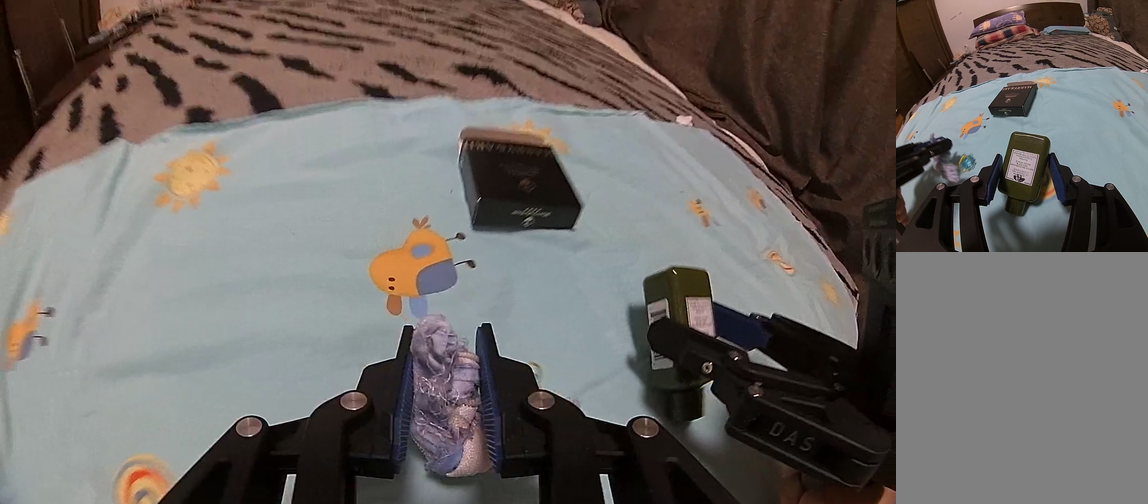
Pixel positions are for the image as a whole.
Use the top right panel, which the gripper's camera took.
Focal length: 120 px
Which has the larger depth value, the surface at (1057, 116) or the bottle at (1024, 164)?
A) the bottle at (1024, 164)
B) the surface at (1057, 116)

B

Which has the larger depth value, the sheet at (1092, 116) or the black box at (1014, 102)?
A) the sheet
B) the black box

B

Which has the larger depth value, the surface at (1058, 114) or the fabric at (947, 169)?
A) the surface at (1058, 114)
B) the fabric at (947, 169)

A

Which has the larger depth value, the surface at (998, 199) or the surface at (1076, 198)?
A) the surface at (998, 199)
B) the surface at (1076, 198)

A

Which has the larger depth value, the surface at (995, 162) or the surface at (998, 89)?
A) the surface at (998, 89)
B) the surface at (995, 162)

A

depth of the surface at (1015, 135)
A) 6.4 centimetres
B) 11.3 centimetres

B

Measure how far the surface at (998, 199) and the fabric at (947, 169) are from each other.
A) 15.7 centimetres
B) 4.5 centimetres
C) 8.4 centimetres

C

how far between the surface at (995, 162) and the bottle at (1024, 164)
A) 5.0 centimetres
B) 2.6 centimetres

B

